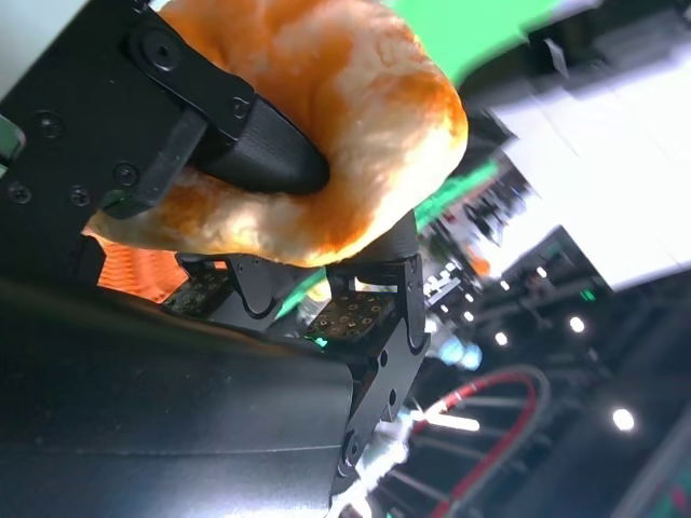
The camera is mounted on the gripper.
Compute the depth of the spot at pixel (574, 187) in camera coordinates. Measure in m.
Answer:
2.55m
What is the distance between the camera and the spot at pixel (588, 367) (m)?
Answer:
4.35m
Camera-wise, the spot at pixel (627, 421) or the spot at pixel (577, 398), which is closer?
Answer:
the spot at pixel (627, 421)
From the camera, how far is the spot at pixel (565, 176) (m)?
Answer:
2.56m
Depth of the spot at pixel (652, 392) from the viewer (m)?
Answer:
3.56m
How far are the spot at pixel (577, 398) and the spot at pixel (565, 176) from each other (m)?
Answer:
2.59m
